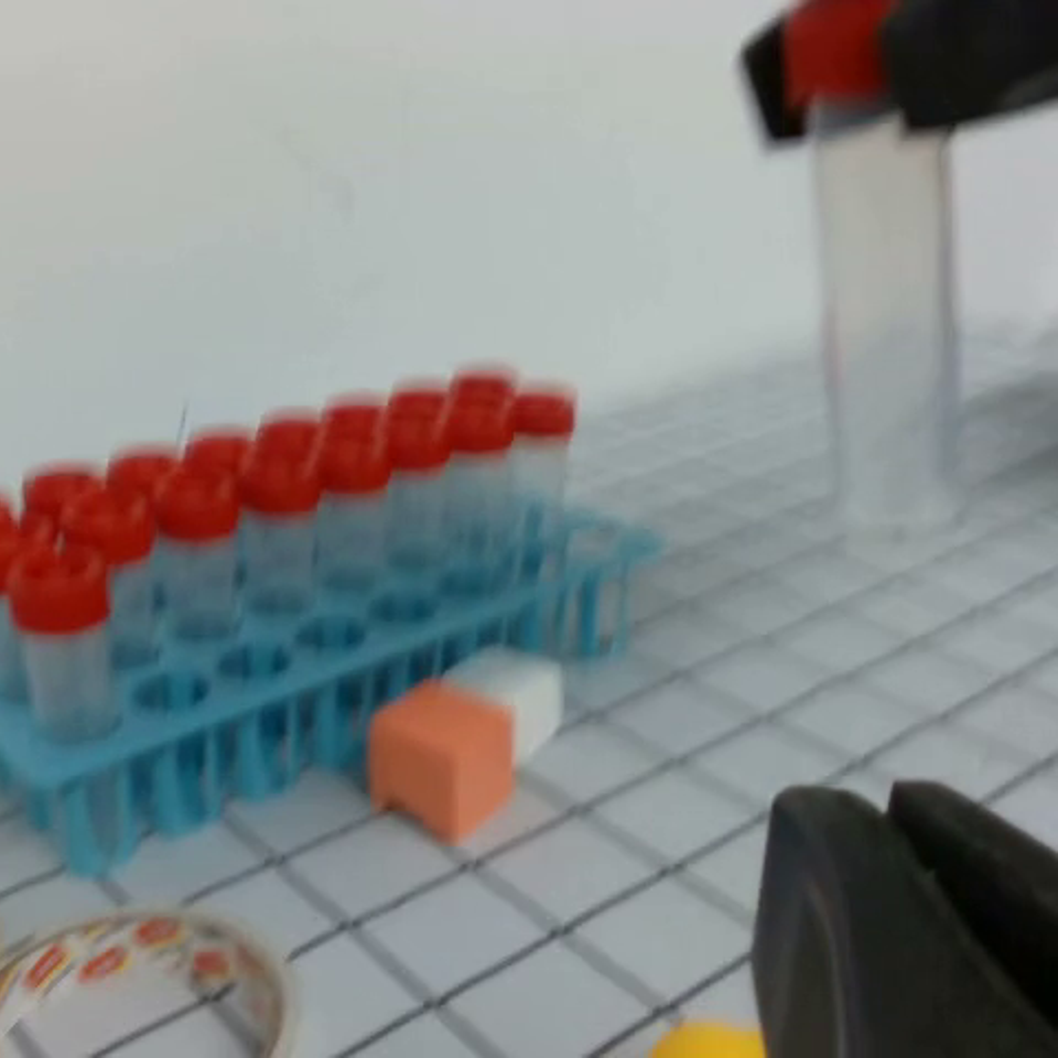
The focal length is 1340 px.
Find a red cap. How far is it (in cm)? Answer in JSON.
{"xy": [56, 585], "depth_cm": 38.6}
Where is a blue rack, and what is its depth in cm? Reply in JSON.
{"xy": [228, 717], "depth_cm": 43.1}
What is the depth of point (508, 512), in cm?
54.2
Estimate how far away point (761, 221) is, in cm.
93.4
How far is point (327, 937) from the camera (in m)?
0.401
